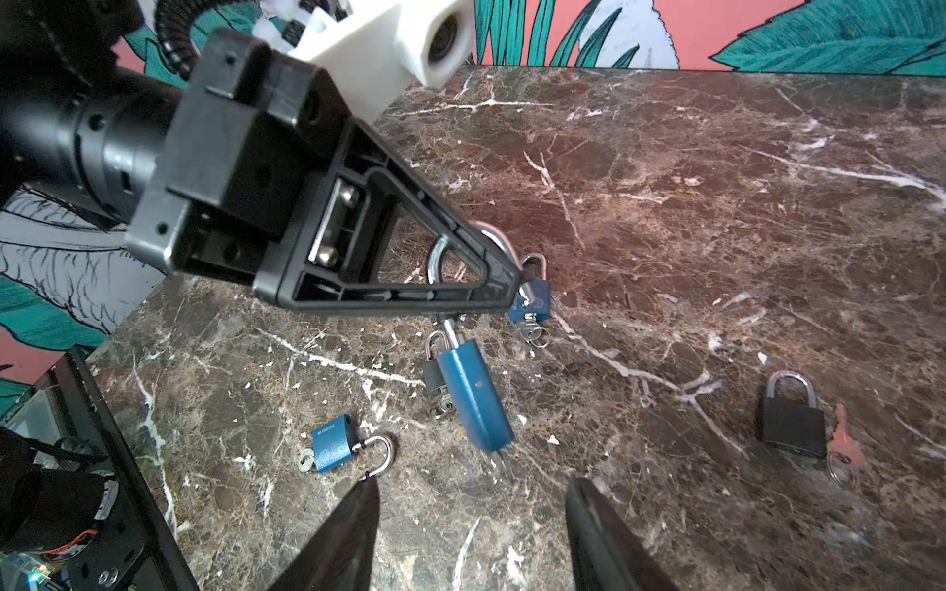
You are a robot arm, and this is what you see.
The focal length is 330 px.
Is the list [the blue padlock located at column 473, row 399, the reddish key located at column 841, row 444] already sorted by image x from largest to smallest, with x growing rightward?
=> no
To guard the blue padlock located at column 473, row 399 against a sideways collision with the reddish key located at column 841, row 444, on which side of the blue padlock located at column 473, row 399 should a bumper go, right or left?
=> right
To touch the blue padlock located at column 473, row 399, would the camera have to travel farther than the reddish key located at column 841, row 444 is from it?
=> no
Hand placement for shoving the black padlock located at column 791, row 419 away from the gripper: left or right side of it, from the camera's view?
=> left
